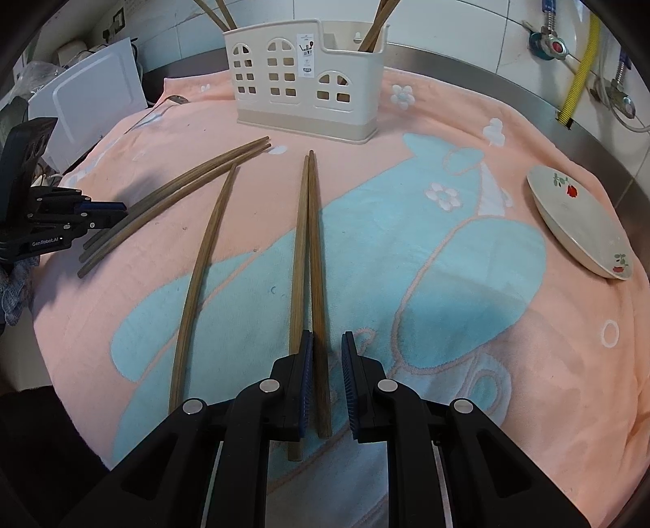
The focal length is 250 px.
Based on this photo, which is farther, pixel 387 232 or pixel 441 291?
pixel 387 232

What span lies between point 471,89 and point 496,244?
0.250 meters

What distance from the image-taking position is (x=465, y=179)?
218mm

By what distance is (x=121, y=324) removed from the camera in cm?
12.9

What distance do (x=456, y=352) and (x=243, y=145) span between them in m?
0.272

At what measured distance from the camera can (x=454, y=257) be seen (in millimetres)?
159

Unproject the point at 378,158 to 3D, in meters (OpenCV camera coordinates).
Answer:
(0.054, -0.119, 0.229)

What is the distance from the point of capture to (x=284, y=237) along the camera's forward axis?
0.552 ft

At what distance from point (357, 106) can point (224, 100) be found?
314 mm

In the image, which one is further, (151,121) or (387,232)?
(151,121)

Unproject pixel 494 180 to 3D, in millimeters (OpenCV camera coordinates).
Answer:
(196, -110, 224)

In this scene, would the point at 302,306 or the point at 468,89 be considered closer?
the point at 302,306

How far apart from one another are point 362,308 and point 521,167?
12.30 inches

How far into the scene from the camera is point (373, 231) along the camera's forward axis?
17.1 cm

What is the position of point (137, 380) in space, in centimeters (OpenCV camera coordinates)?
(-11.3, 6.3, 11.0)

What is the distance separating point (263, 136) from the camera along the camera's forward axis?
259 mm

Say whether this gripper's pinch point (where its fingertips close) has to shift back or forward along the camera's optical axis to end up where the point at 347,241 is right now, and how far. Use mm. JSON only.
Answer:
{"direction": "forward", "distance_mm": 36}

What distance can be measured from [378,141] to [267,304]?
0.224 meters

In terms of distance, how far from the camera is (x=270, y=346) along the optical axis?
5.00 inches

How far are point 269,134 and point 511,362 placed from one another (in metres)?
0.322

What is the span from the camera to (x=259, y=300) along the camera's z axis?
0.466ft

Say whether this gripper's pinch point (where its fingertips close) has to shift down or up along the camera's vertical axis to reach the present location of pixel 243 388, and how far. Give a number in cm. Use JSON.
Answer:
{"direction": "down", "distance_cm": 2.1}

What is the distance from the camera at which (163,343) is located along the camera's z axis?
12.4 cm

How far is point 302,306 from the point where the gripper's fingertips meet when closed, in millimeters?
26

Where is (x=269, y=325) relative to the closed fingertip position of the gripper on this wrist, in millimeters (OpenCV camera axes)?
(-31, -10, 4)

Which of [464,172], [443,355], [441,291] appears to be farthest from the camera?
[464,172]

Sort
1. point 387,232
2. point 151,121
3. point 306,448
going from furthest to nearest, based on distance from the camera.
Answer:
point 151,121 > point 387,232 > point 306,448
